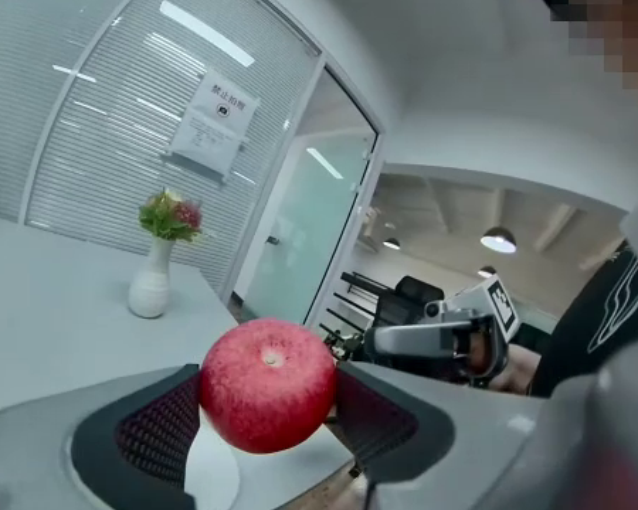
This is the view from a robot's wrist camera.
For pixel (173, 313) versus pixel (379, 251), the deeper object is pixel (379, 251).
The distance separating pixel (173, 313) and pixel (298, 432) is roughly 57.1 centimeters.
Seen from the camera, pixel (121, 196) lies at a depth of 67.2 centimeters.
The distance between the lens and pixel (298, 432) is 7.1 centimeters.
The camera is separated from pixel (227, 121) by 93.3 centimeters.
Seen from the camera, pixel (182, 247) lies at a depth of 94.6 centimeters.
